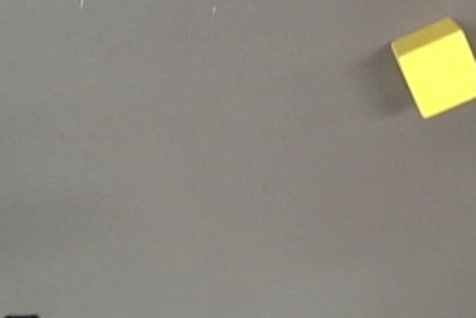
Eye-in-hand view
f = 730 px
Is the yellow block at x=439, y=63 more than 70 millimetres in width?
No
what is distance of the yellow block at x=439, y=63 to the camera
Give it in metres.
It's 0.512 metres away.
